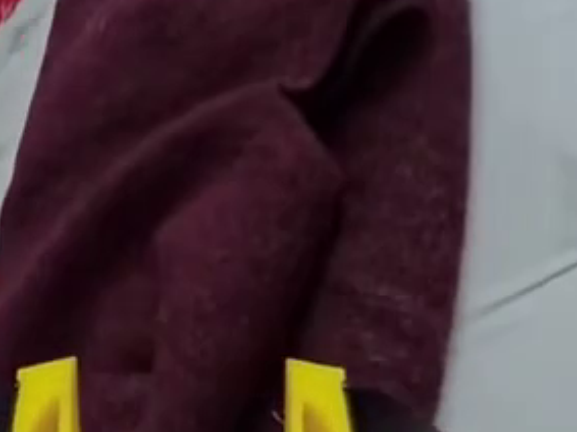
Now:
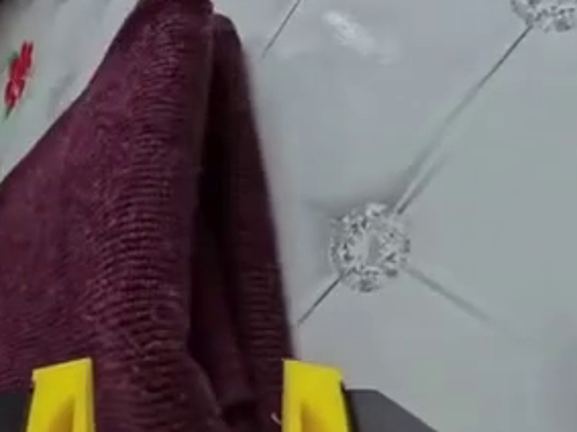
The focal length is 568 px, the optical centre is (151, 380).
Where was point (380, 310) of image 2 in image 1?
out of view
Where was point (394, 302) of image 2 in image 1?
out of view
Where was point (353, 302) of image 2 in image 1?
out of view
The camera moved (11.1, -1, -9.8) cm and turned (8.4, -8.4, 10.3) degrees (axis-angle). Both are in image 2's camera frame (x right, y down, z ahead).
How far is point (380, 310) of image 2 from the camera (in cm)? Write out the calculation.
In image 1: out of view, so can't triangulate
Depth by eye: about 25.4 cm
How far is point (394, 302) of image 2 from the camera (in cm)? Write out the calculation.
In image 1: out of view, so can't triangulate
Depth by eye: about 24.8 cm
